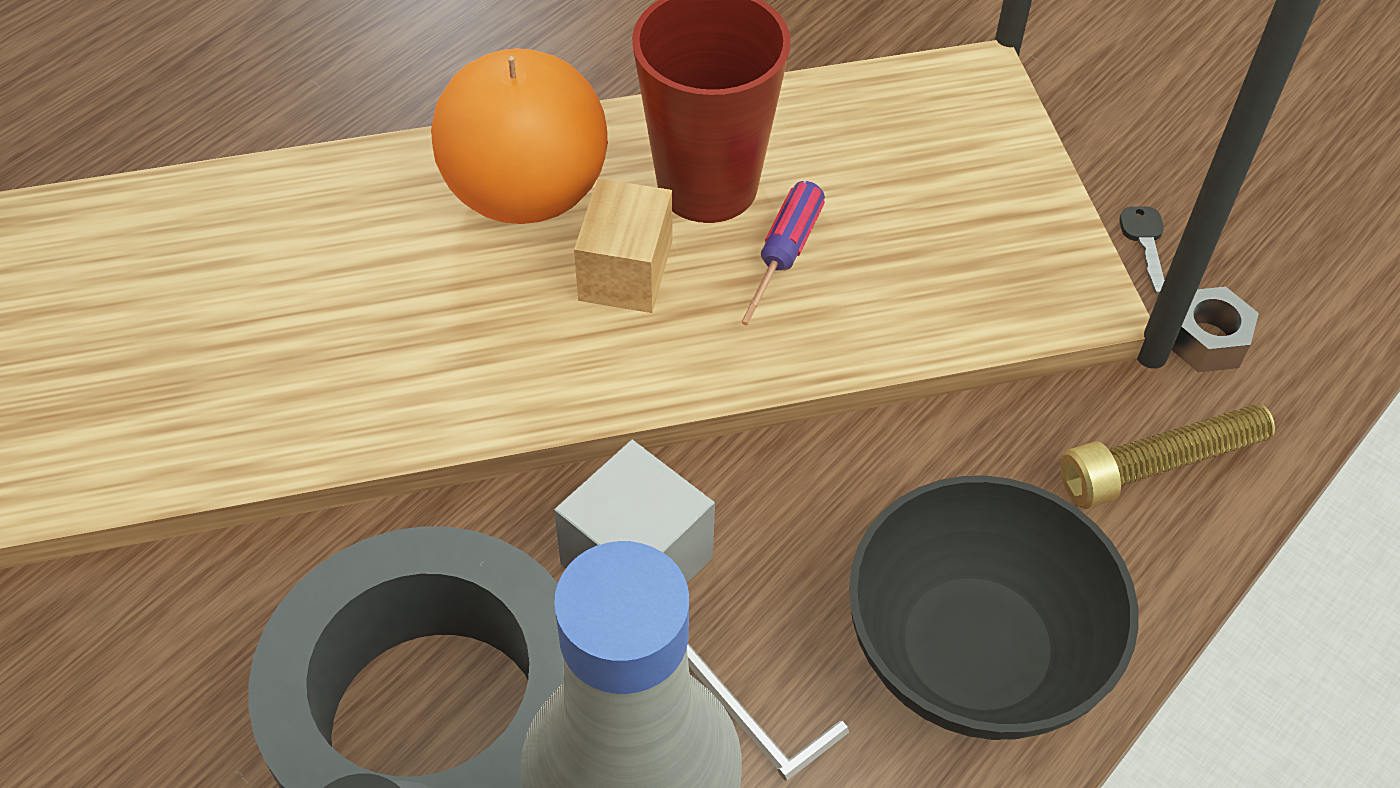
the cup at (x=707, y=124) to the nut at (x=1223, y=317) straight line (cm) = 24.2
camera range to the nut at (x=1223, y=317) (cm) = 68.3
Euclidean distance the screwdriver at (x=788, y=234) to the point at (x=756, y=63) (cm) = 7.5
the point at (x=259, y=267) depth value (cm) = 68.4
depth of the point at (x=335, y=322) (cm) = 66.7
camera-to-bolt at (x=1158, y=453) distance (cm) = 62.9
